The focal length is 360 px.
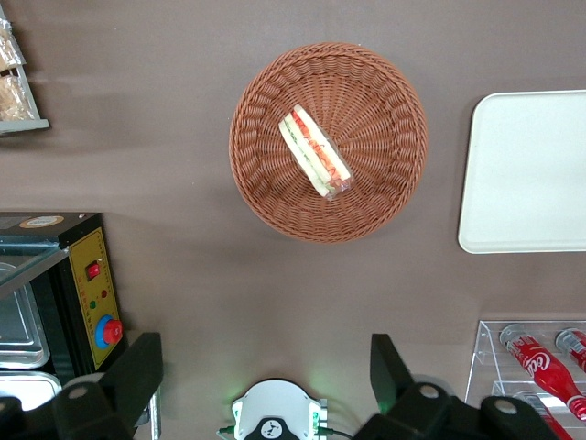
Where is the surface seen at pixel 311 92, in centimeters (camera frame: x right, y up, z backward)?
(2.5, 20.1, -53.8)

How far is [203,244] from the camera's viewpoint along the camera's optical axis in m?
0.644

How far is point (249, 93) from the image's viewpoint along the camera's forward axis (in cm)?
50.3

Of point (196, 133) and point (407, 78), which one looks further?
point (196, 133)

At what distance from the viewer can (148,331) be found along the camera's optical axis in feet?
2.330

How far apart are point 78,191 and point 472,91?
2.212ft

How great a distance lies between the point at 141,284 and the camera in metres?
0.676

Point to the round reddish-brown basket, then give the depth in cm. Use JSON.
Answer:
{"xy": [265, 193], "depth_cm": 58.2}

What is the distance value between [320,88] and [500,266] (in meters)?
0.448

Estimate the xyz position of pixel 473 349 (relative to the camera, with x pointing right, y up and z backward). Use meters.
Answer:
(0.354, -0.248, -0.701)

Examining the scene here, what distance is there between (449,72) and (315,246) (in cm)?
34.9

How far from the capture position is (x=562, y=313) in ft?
2.191

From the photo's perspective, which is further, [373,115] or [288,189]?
[288,189]

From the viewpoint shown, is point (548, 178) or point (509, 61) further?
point (548, 178)

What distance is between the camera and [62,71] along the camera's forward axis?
554mm

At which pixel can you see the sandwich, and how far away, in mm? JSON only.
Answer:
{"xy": [314, 150], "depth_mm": 491}

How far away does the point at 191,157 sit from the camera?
592mm

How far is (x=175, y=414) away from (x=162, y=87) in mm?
678

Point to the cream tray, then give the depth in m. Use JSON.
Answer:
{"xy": [526, 174], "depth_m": 0.583}

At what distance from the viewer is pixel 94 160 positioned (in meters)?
0.599

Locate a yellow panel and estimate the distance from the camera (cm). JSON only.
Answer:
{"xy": [82, 292], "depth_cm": 56.9}
